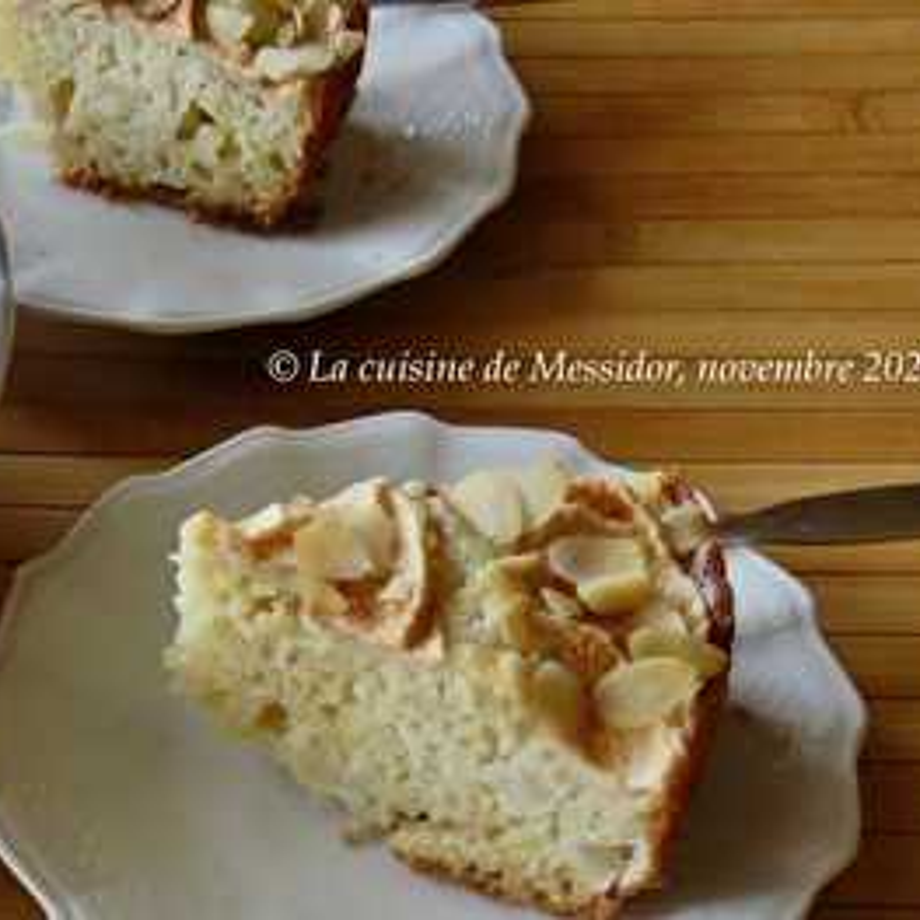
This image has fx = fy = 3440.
The sliced almond near (645, 690) and pixel (19, 743): distance (centimetres)? Reply in plain English.
Straight line: 11.2cm.
How long would a straight line from pixel (886, 641) to pixel (362, 519) be (centimetres)? Reply in plain English.
It's about 11.7cm.
From the camera's point of view, is the sliced almond near (645, 690) more than 38cm away?
Yep
Which of pixel (362, 519) and pixel (529, 316) is at the front, depth-wise? Reply in plain English.
Pixel (362, 519) is closer.
